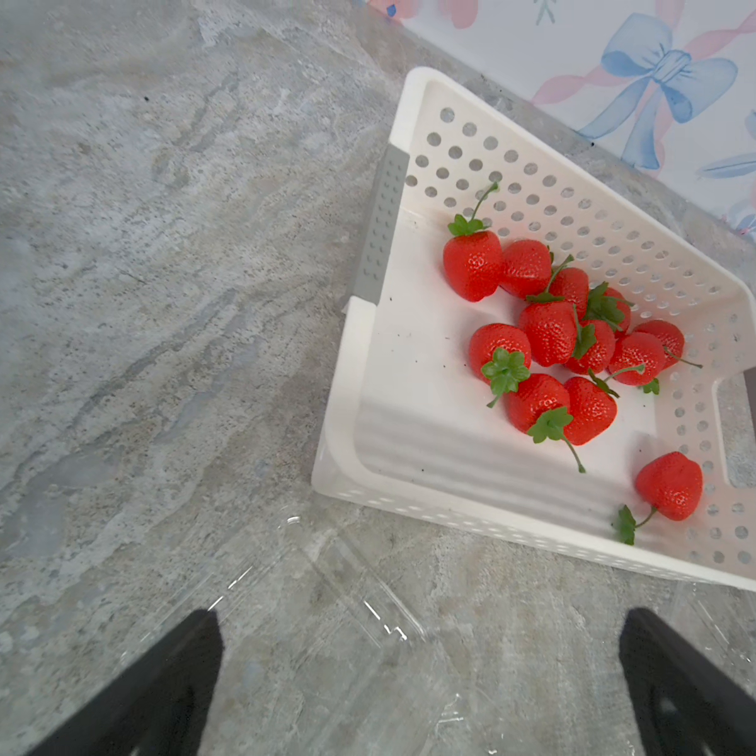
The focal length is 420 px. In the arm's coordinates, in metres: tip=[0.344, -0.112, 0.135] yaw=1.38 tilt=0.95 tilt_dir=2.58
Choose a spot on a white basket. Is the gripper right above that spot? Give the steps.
White basket: pixel (422, 455)
Spot straight below the gripper: (304, 597)
Error right in the picture ≈ 0.060 m
Error up in the picture ≈ 0.069 m
Picture right, in the arm's axes = (cos(yaw), sin(yaw)) = (cos(1.38), sin(1.38)) = (0.190, 0.982)
Picture up, in the arm's axes = (-sin(yaw), cos(yaw)) = (-0.982, 0.190)
Move = error right × picture right + error up × picture up = 0.060 × (0.190, 0.982) + 0.069 × (-0.982, 0.190) = (-0.056, 0.072) m
Goal = tip + move = (0.344, -0.112) + (-0.056, 0.072) = (0.288, -0.040) m
Length of the move = √((-0.056)² + 0.072²) = 0.091 m
Lined up (within 0.02 m)? 0.091 ≥ 0.02, so no
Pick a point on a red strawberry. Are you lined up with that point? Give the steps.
Red strawberry: pixel (527, 256)
Spot straight below the gripper: (304, 597)
Error right in the picture ≈ 0.122 m
Error up in the picture ≈ 0.196 m
Picture right, in the arm's axes = (cos(yaw), sin(yaw)) = (cos(1.38), sin(1.38)) = (0.190, 0.982)
Picture up, in the arm's axes = (-sin(yaw), cos(yaw)) = (-0.982, 0.190)
Move = error right × picture right + error up × picture up = 0.122 × (0.190, 0.982) + 0.196 × (-0.982, 0.190) = (-0.169, 0.157) m
Goal = tip + move = (0.344, -0.112) + (-0.169, 0.157) = (0.175, 0.045) m
Length of the move = √((-0.169)² + 0.157²) = 0.231 m
Lined up (within 0.02 m)? 0.231 ≥ 0.02, so no
